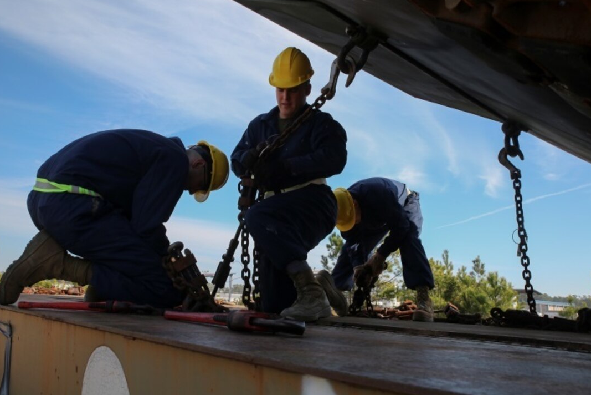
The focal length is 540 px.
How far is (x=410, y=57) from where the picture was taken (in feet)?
10.9

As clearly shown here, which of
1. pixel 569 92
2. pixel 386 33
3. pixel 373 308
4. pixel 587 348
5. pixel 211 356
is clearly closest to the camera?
pixel 211 356

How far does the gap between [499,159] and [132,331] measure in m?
3.45

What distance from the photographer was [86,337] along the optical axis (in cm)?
183

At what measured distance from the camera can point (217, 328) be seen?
6.40ft

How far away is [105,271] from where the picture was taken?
3.33m

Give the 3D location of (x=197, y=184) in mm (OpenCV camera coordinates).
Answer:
(-682, -90, 3757)

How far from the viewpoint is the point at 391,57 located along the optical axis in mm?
3410

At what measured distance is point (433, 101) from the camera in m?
4.24

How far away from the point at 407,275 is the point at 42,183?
2925 mm

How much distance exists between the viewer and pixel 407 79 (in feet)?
12.4

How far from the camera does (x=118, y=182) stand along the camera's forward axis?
3.30 m

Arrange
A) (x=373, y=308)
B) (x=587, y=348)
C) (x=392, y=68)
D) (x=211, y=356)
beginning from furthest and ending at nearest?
(x=373, y=308), (x=392, y=68), (x=587, y=348), (x=211, y=356)

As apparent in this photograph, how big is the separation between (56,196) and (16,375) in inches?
45.4

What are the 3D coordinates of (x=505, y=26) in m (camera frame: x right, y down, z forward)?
(0.68, -0.55, 1.76)

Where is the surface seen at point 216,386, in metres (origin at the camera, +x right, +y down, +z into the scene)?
(-0.18, 0.43, 1.23)

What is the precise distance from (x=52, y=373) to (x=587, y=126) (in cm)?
313

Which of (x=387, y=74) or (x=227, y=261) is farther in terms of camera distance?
(x=387, y=74)

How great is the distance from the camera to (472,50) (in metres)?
2.38

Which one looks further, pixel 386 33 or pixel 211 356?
pixel 386 33

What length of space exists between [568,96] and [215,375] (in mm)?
1939

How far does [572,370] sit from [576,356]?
41cm

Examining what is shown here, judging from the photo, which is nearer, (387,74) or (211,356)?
(211,356)
